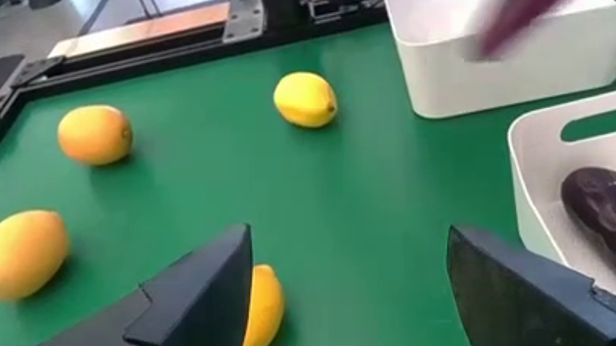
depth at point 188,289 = 7 cm
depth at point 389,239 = 36 cm
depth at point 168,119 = 54 cm
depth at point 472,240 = 10 cm
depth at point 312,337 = 32 cm
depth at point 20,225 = 38 cm
